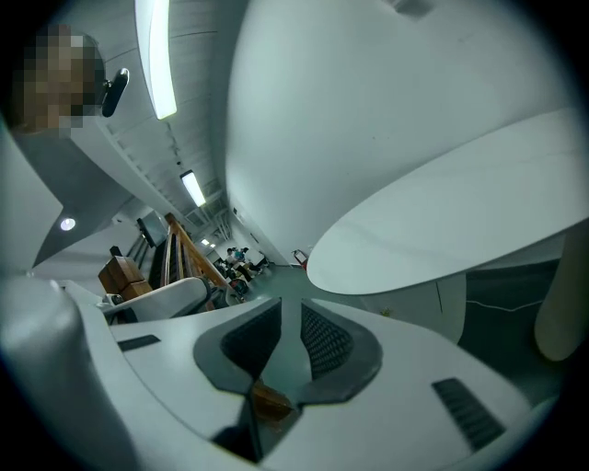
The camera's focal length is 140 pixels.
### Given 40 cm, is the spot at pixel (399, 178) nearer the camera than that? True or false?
false

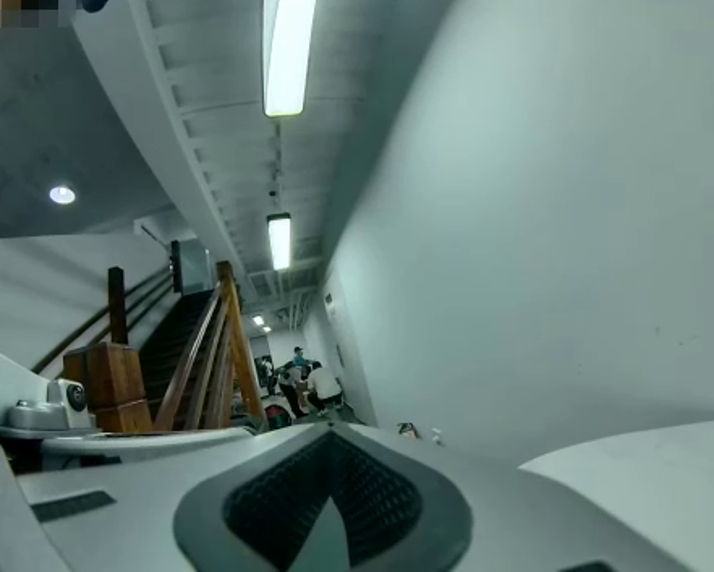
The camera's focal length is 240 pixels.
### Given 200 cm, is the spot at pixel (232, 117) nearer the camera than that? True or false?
true

